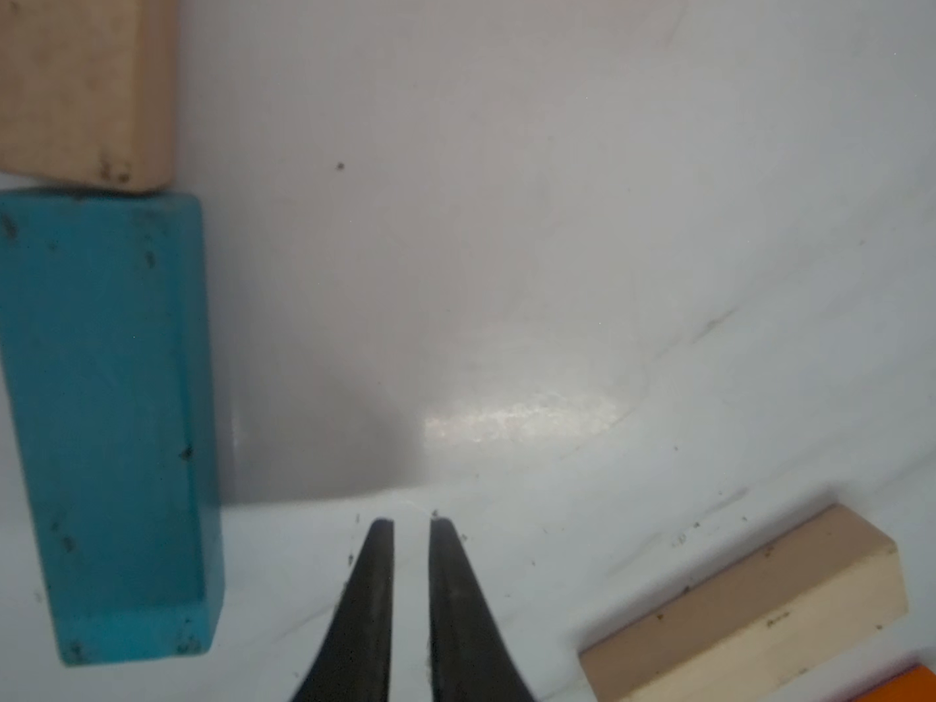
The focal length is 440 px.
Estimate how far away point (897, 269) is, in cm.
10.9
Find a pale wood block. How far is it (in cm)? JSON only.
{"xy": [803, 598], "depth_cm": 11.6}
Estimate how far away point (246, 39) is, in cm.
7.7
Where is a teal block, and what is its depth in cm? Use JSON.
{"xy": [91, 261], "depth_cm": 7.2}
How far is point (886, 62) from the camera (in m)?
0.094
